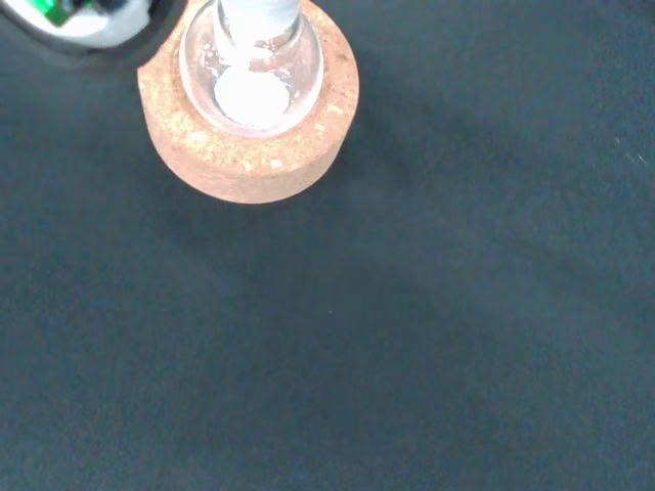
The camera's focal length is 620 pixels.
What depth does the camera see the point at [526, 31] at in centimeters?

28.6

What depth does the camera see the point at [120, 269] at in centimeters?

22.2

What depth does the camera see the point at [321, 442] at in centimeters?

21.6

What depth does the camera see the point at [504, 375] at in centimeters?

23.5

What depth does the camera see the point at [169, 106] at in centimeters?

21.0

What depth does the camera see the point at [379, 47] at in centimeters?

26.9

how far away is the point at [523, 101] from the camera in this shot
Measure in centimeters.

27.4

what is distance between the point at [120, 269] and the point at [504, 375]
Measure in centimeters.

14.6

